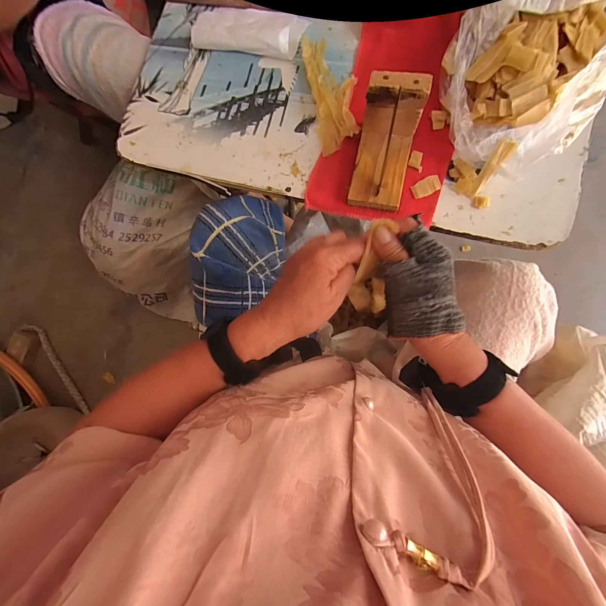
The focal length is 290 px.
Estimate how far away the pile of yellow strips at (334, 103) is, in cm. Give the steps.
Edge pixels: (305, 35), (329, 155)
True span ≈ 15.8 cm
Span in the image = √((329 − 305)² + (155 − 35)²) = 122 px
Depth = focal length × true span ÷ span in the image = 290 × 15.8 ÷ 122 = 37.6 cm
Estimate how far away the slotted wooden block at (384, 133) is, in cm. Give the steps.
Edge pixels: (402, 71), (375, 209)
True span ≈ 15.1 cm
Span in the image = √((402 − 375)² + (209 − 71)²) = 141 px
Depth = focal length × true span ÷ span in the image = 290 × 15.1 ÷ 141 = 31.1 cm
